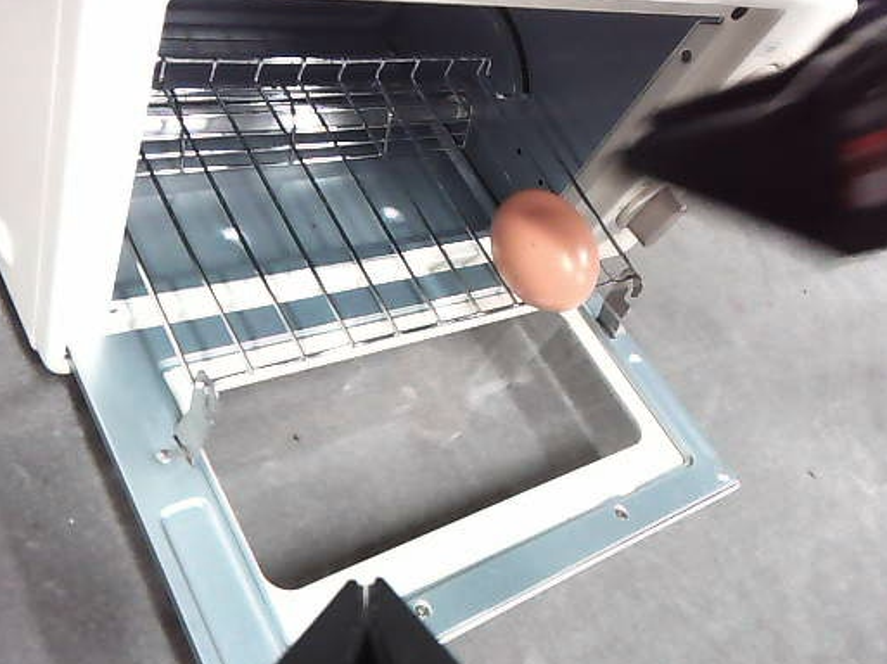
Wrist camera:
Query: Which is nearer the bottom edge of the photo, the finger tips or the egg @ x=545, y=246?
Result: the finger tips
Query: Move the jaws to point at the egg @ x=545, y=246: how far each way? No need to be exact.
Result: right: 3 inches / up: 1 inch
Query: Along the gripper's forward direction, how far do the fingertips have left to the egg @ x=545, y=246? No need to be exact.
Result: roughly 9 inches
